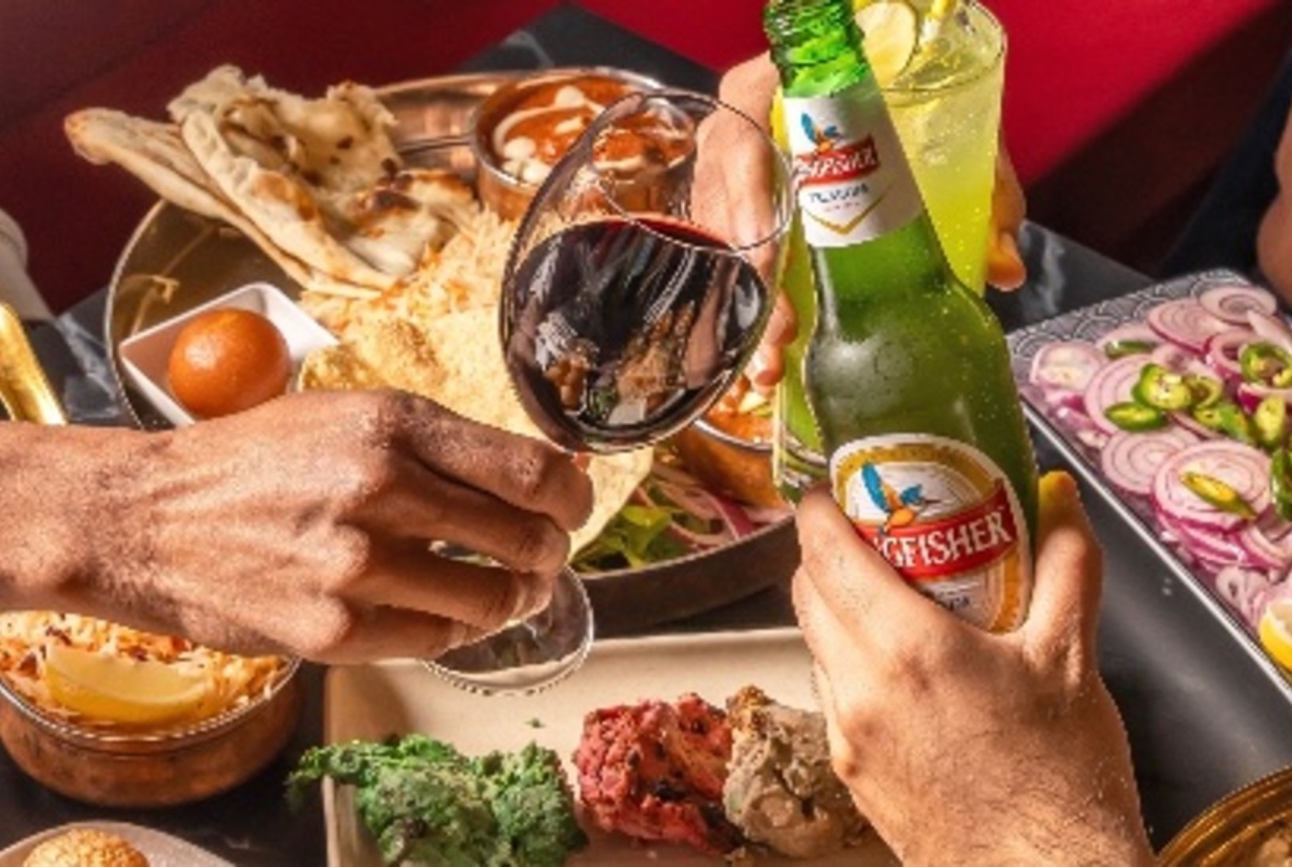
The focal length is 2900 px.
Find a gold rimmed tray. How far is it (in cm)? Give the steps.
Location: (234, 260)
Edges: (163, 202), (762, 590)
Size in pixels = sqrt((762 - 163)**2 + (590 - 202)**2) = 714 px
Real size ~ 33.7 cm
Depth = focal length * real size / size in pixels = 2900 * 33.7 / 714 = 136.9 cm
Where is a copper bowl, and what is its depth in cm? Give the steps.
Location: (504, 105)
Edges: (476, 181), (607, 66)
Size in pixels = sqrt((607 - 476)**2 + (181 - 66)**2) = 174 px
Real size ~ 8.4 cm
Depth = focal length * real size / size in pixels = 2900 * 8.4 / 174 = 140.0 cm
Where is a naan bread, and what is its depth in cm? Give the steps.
Location: (292, 178)
Edges: (69, 116), (454, 231)
Size in pixels = sqrt((454 - 69)**2 + (231 - 116)**2) = 402 px
Real size ~ 19.5 cm
Depth = focal length * real size / size in pixels = 2900 * 19.5 / 402 = 140.7 cm
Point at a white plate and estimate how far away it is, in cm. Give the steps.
Location: (163, 335)
Edges: (126, 372), (304, 312)
Size in pixels = sqrt((304 - 126)**2 + (372 - 312)**2) = 188 px
Real size ~ 8.4 cm
Depth = focal length * real size / size in pixels = 2900 * 8.4 / 188 = 129.6 cm
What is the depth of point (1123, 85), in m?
1.85
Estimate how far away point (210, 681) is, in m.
1.12
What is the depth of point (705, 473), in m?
1.25
